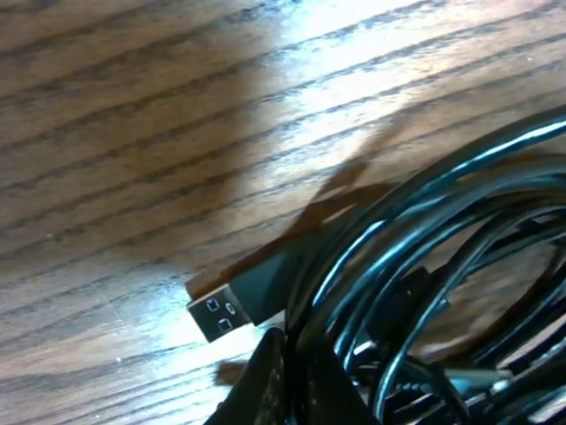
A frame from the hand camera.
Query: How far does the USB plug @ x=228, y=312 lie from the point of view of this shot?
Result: 10.4 centimeters
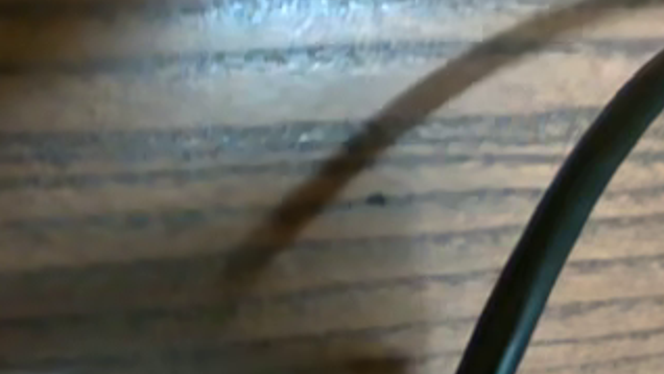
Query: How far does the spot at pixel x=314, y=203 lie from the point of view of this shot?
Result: 8.5 centimeters
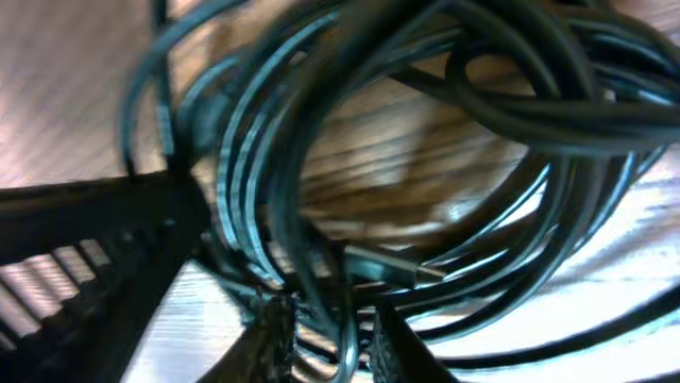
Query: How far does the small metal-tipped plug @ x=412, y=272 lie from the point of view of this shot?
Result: 10.4 centimeters
